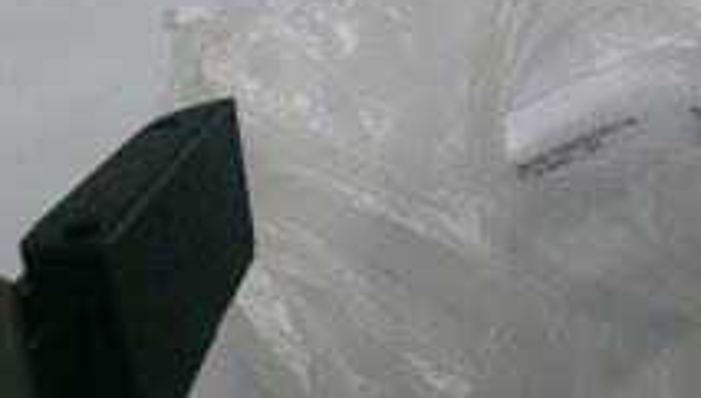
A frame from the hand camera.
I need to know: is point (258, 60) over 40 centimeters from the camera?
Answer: No.
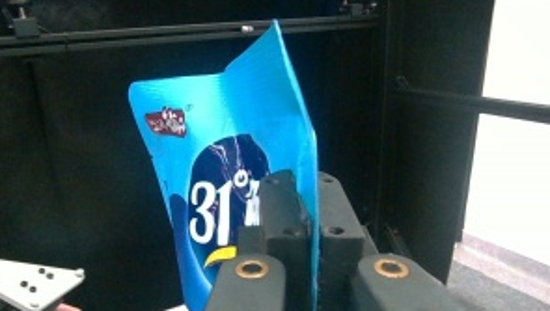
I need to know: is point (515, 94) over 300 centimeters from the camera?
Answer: No.
